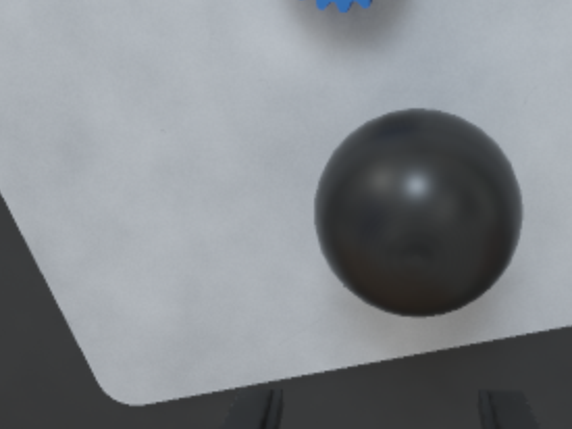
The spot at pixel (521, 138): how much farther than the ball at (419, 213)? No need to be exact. 4 centimeters
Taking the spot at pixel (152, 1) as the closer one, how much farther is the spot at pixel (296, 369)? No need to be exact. 4 centimeters
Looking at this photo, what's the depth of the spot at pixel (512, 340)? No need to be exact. 23 centimeters
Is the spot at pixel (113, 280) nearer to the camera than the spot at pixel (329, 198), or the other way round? the spot at pixel (329, 198)
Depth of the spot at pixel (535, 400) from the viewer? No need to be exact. 24 centimeters
